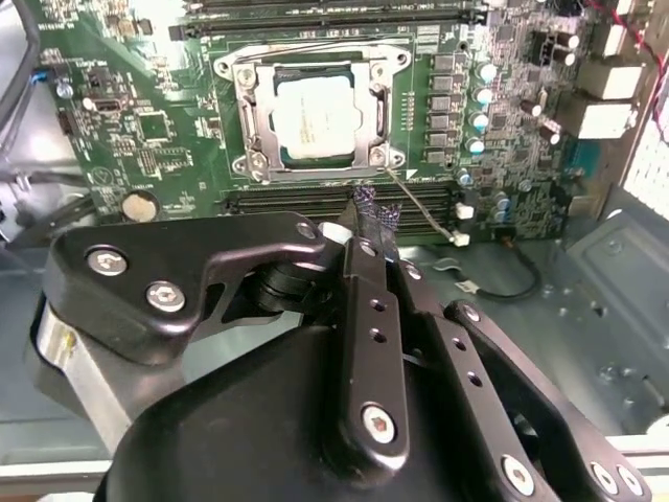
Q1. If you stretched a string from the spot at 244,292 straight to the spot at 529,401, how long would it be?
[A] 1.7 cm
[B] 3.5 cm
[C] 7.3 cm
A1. C

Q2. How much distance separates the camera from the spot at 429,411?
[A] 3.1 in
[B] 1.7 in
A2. A

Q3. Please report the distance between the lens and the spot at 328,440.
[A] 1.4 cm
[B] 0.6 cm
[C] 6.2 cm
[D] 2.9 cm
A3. C

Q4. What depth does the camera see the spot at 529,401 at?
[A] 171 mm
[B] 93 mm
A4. B

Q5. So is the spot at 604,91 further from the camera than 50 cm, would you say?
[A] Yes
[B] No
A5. B

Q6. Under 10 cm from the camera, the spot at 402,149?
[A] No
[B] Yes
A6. A

